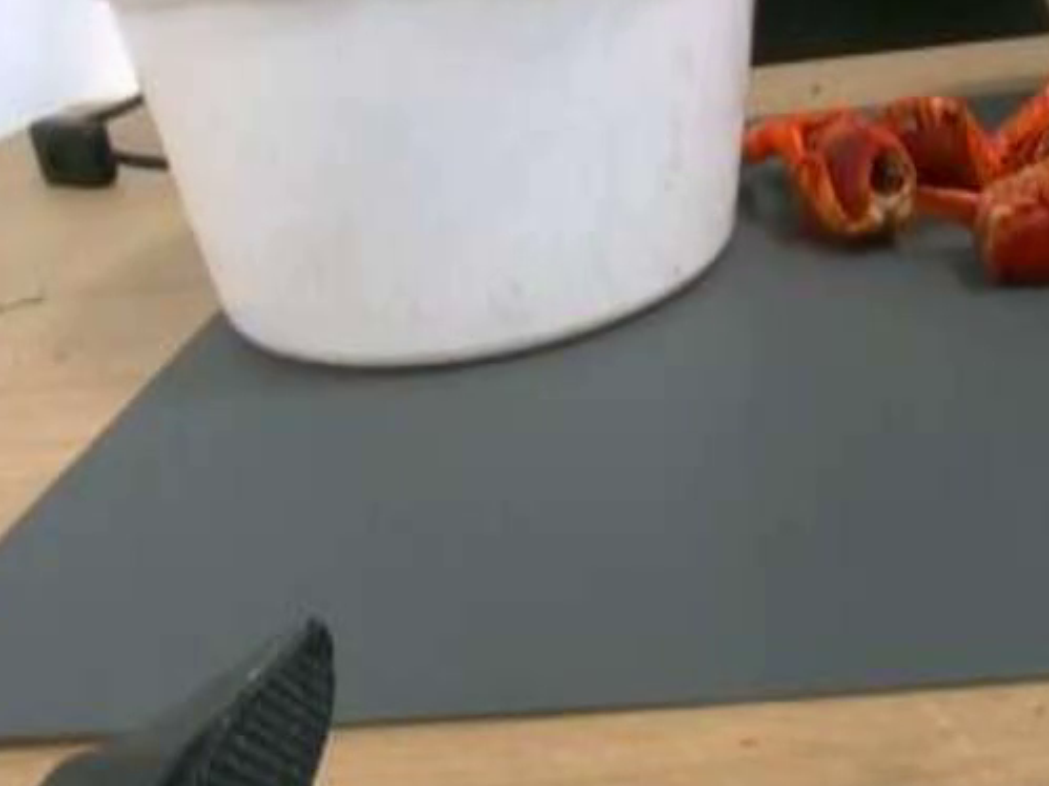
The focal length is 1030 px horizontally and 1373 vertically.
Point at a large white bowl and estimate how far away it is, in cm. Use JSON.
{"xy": [455, 116], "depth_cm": 27.0}
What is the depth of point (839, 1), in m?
0.634
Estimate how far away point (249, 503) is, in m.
0.253
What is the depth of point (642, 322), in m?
0.320
